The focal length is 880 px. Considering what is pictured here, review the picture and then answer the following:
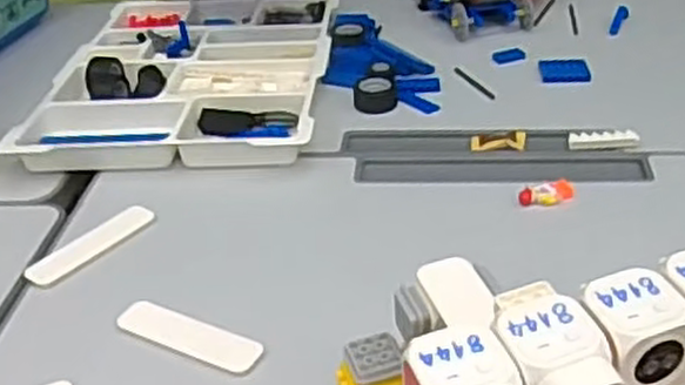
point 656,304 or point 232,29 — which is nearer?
point 656,304

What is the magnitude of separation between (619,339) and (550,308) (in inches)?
0.94

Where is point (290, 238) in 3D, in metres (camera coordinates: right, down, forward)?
(-0.039, 0.035, 0.667)

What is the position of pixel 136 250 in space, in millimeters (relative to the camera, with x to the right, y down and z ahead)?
(-154, 43, 663)

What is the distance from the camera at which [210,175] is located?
751 millimetres

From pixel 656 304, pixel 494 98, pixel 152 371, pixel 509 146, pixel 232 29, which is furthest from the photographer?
pixel 232 29

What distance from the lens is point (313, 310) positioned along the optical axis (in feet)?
1.950

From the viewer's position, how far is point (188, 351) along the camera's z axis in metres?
0.566

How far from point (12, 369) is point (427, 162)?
36.7 centimetres

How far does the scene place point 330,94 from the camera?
2.829 ft

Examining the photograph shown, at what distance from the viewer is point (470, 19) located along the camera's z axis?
3.165 ft

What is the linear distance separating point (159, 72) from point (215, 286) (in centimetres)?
33.5

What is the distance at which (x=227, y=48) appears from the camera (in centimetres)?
92.4

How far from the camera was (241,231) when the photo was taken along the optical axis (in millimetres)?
677

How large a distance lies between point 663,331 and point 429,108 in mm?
569

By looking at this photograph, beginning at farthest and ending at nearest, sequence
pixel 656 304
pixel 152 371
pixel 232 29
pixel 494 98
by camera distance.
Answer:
pixel 232 29, pixel 494 98, pixel 152 371, pixel 656 304

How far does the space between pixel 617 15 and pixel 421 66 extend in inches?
10.33

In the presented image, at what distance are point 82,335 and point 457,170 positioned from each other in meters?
0.331

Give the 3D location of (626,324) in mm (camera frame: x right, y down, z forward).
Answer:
(91, 42, 280)

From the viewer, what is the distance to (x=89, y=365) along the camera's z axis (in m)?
0.562

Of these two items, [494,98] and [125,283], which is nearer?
[125,283]

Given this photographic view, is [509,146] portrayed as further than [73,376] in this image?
Yes

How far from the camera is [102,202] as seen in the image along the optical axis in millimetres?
725
